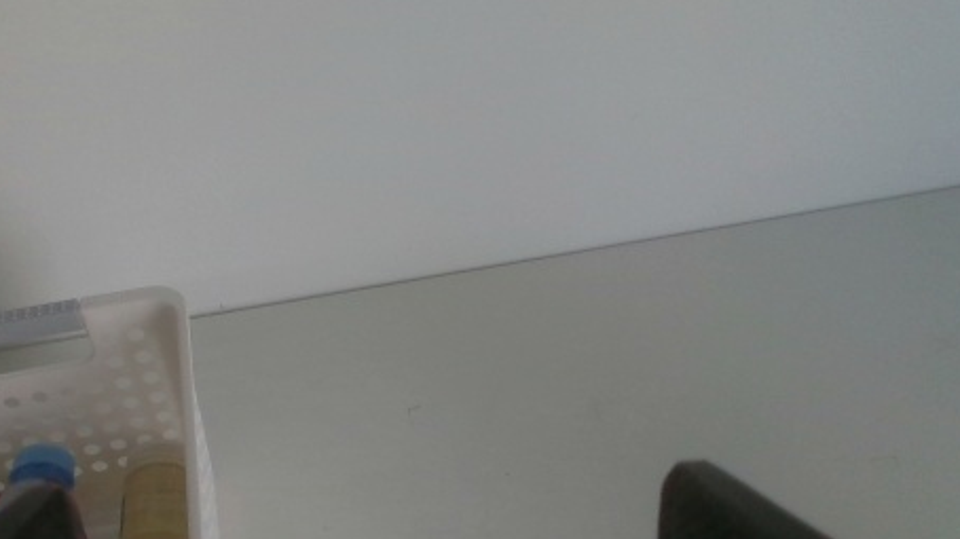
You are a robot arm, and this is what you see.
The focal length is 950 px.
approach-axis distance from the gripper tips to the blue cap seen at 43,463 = 35.0 cm
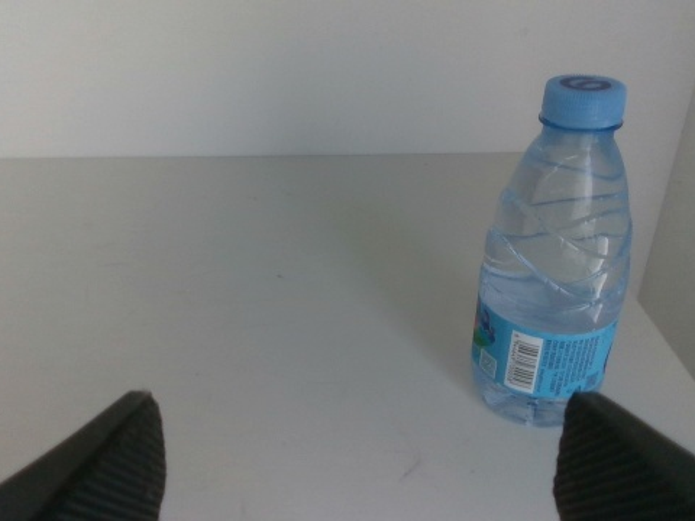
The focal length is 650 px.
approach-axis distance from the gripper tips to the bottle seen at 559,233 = 15.8 cm
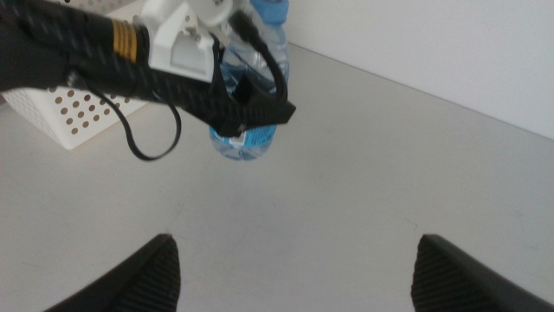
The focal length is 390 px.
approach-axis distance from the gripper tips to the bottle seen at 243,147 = 25.9 cm
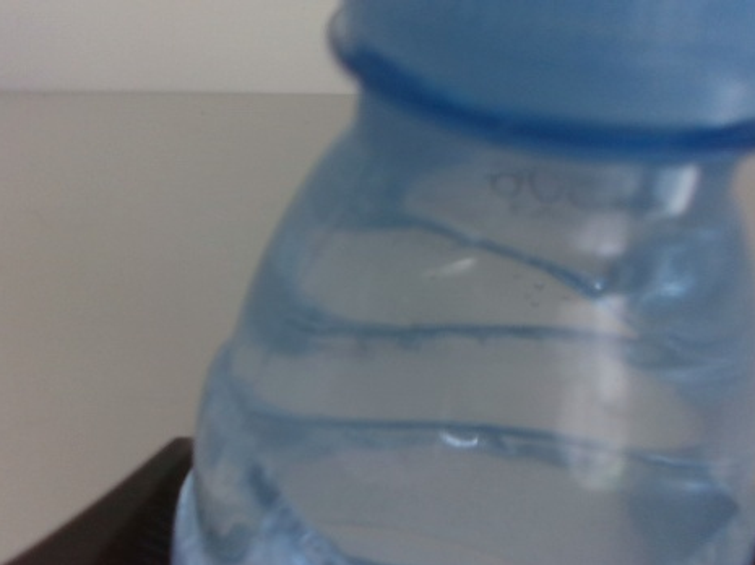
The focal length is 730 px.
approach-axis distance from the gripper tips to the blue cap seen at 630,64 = 27.2 cm
